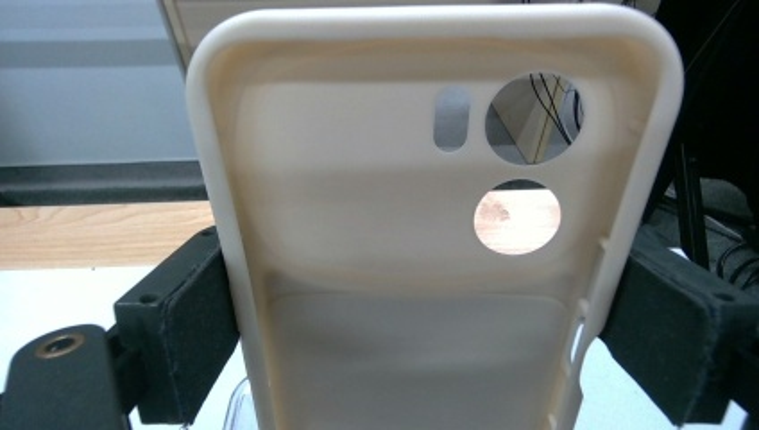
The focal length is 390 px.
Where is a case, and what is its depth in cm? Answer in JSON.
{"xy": [409, 326], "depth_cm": 8.6}
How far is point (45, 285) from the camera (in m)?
0.25
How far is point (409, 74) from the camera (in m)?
0.06
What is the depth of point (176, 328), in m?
0.06
